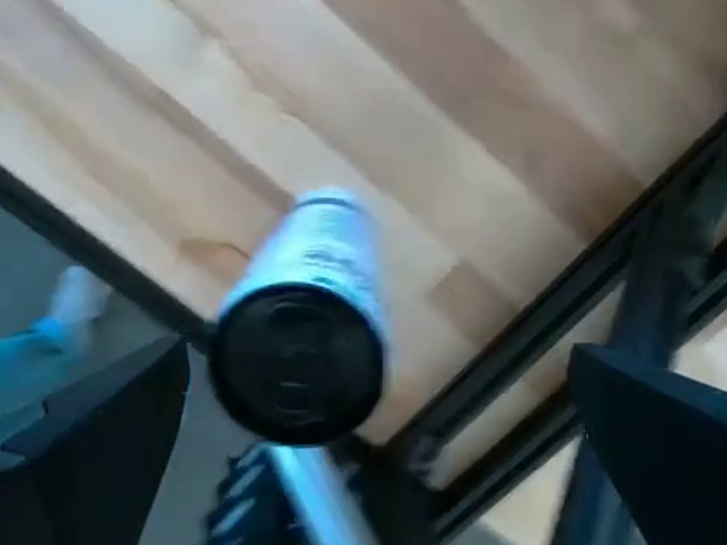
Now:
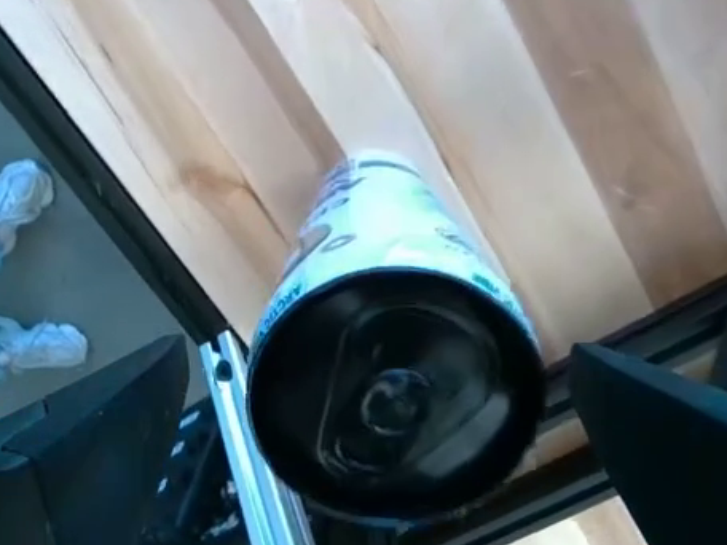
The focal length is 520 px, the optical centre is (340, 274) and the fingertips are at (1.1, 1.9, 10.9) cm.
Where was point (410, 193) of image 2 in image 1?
[315, 223]
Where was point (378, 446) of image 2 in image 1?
[296, 396]
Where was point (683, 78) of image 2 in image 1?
[537, 57]
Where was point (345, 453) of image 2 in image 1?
[279, 404]
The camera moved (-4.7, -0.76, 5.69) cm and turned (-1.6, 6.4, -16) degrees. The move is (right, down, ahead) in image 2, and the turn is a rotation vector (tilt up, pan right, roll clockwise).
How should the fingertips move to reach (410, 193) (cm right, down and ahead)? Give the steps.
Match in image 1: (315, 223)
Lens distortion: small
Without the rotation = (315, 223) rotated by (1.6, -6.4, 16) degrees = (274, 195)
Parallax in x = 274 - 410 = -136 px
Pixels from centre = 274 - 340 = -66 px
Depth = (focal length * move right - pixels from centre * move ahead) / parallax = (520 * (-4.7) - (-66) * 5.69) / (-136) = (-2444 - (-375.54)) / (-136) = -2068.46 / (-136) = 15.2 cm
Right of the camera = (x - centre x) * depth / focal length = (410 - 340) * 15.2 / 520 = 2.0 cm
Down from the camera = (y - centre y) * depth / focal length = (193 - 274) * 15.2 / 520 = -2.4 cm
Offset = (right, down, depth) - fingertips = (2.0, -2.4, 15.2) - (1.1, 1.9, 10.9) = (0.9, -4.3, 4.3) cm
Between the fingers? no
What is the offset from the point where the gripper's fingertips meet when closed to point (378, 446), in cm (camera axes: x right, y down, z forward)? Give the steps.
Match in image 1: (296, 396)
Lens distortion: small
Without the rotation = (296, 396) rotated by (1.6, -6.4, 16) degrees = (207, 358)
Parallax in x = 207 - 378 = -171 px
Pixels from centre = 207 - 340 = -133 px
Depth = (focal length * move right - pixels from centre * move ahead) / parallax = (520 * (-4.7) - (-133) * 5.69) / (-171) = (-2444 - (-756.77)) / (-171) = -1687.23 / (-171) = 9.9 cm
Right of the camera = (x - centre x) * depth / focal length = (378 - 340) * 9.9 / 520 = 0.7 cm
Down from the camera = (y - centre y) * depth / focal length = (446 - 274) * 9.9 / 520 = 3.3 cm
Offset = (right, down, depth) - fingertips = (0.7, 3.3, 9.9) - (1.1, 1.9, 10.9) = (-0.4, 1.4, -1.0) cm
Between the fingers? yes
